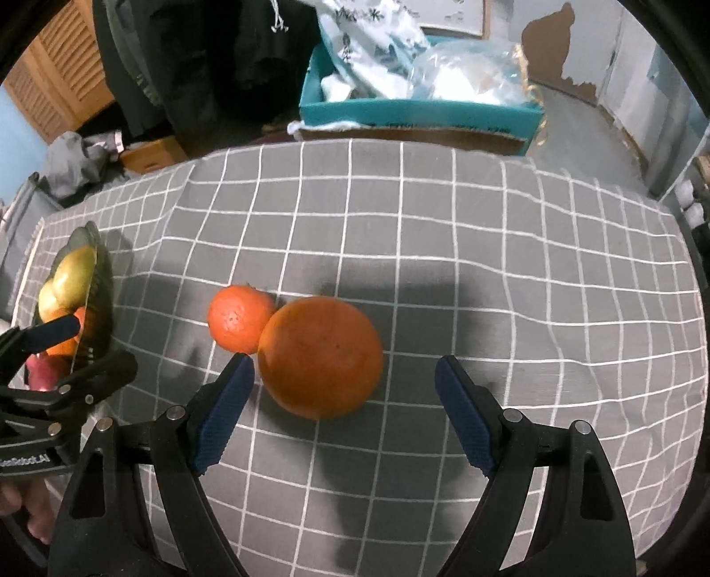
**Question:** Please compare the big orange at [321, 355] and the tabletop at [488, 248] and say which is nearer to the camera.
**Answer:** the big orange

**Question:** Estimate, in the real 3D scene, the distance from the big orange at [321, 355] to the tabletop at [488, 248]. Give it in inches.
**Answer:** 5.5 inches

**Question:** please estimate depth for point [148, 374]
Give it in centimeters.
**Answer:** 16.3 centimeters

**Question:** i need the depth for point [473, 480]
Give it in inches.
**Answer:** 5.0 inches

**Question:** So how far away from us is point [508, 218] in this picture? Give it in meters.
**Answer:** 0.175 meters

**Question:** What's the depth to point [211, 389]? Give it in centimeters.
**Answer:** 8.3 centimeters

